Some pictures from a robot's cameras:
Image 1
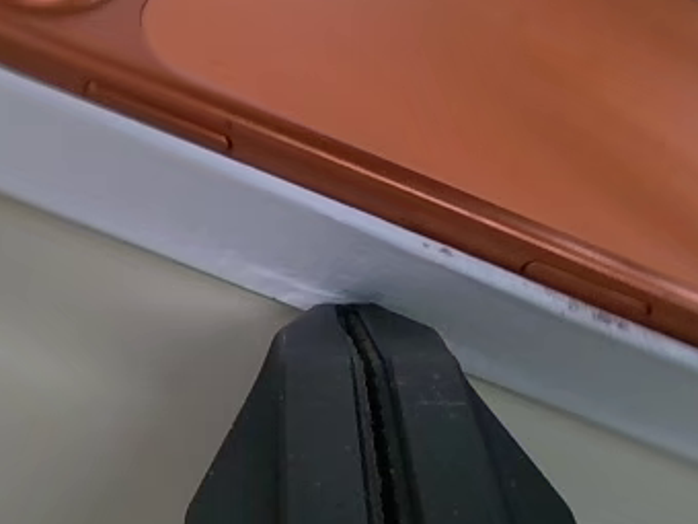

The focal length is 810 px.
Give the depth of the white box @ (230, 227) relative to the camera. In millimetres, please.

90mm

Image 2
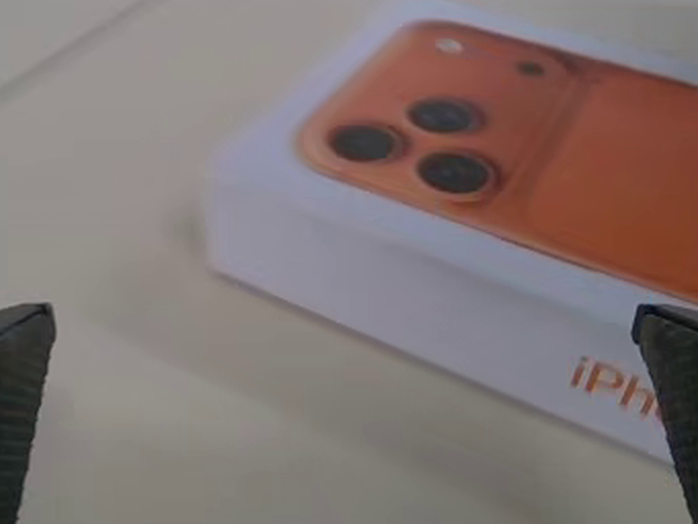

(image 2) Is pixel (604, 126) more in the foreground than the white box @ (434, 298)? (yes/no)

no

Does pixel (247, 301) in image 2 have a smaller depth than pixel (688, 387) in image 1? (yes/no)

no

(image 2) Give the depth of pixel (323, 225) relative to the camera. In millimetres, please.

158mm

